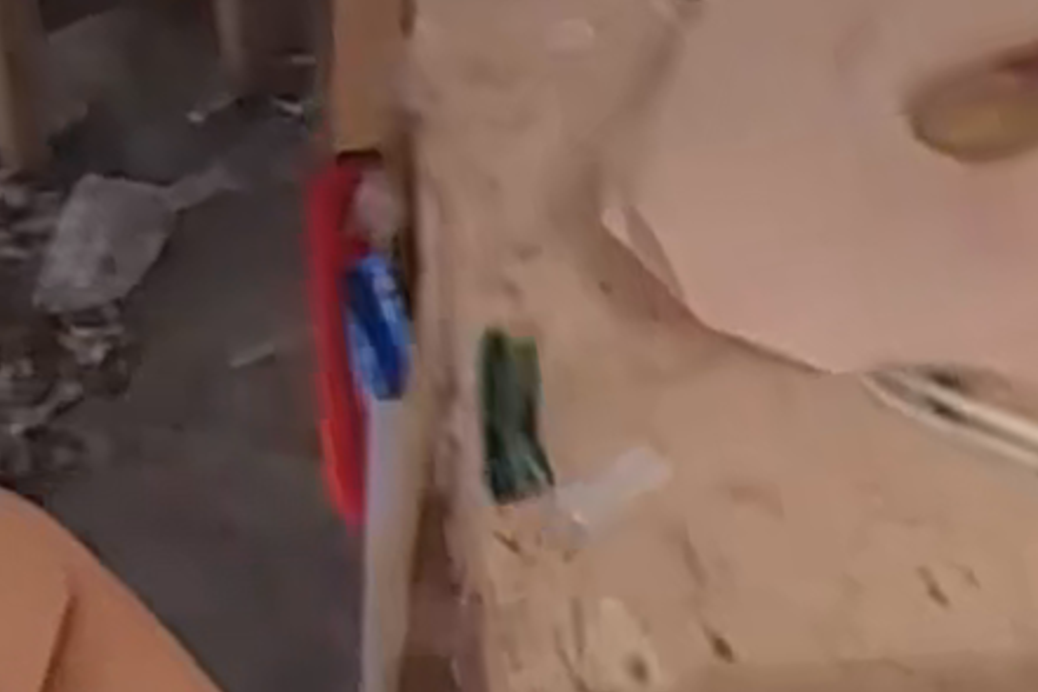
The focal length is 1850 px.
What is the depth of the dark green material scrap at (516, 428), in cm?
52.9
